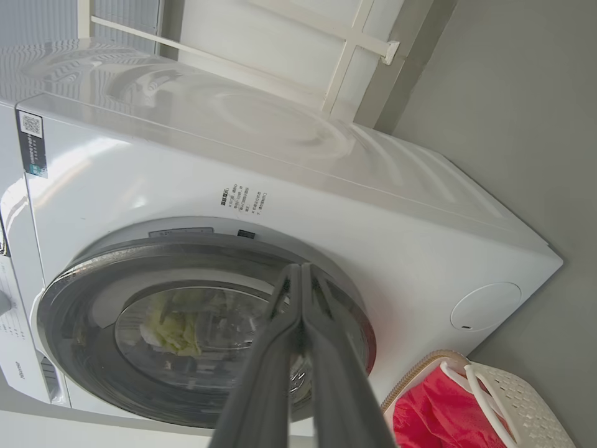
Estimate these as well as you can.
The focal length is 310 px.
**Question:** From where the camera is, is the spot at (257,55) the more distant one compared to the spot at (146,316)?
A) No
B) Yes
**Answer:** B

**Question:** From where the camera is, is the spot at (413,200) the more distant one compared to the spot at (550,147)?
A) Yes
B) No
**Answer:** B

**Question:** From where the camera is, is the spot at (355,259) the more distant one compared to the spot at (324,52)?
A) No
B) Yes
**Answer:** A

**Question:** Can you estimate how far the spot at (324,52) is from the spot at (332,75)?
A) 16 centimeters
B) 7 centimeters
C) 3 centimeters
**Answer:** B

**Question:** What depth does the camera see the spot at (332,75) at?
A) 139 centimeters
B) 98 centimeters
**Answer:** B

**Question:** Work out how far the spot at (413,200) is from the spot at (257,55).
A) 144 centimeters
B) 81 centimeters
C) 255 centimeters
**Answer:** B

